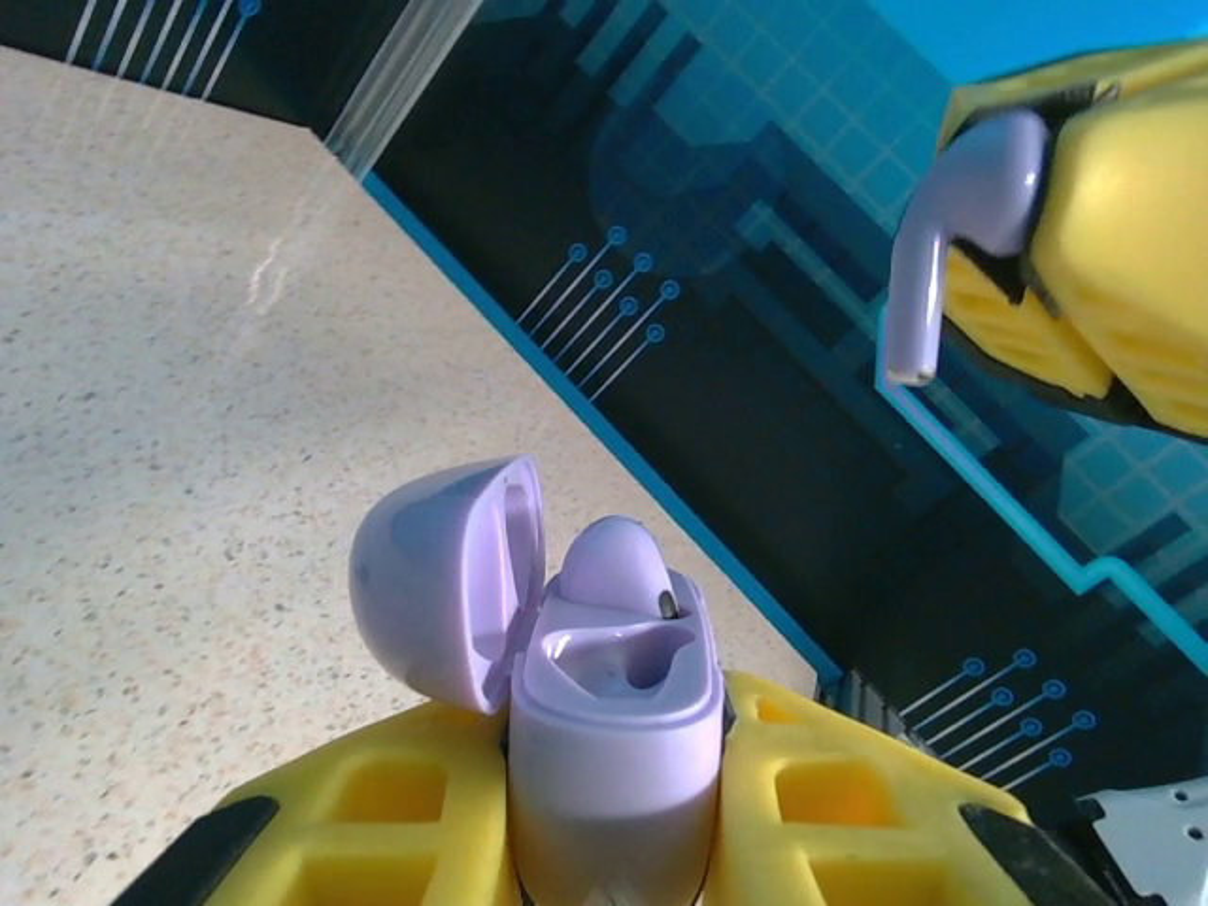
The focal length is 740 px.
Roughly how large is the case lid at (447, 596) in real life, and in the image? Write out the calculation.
Actual size ~ 2.4 cm
Edge pixels: (447, 470), (447, 703)
Apparent size = 703 - 470 = 233 px
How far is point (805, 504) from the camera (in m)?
0.693
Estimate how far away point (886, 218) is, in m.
0.621
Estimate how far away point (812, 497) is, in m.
0.690
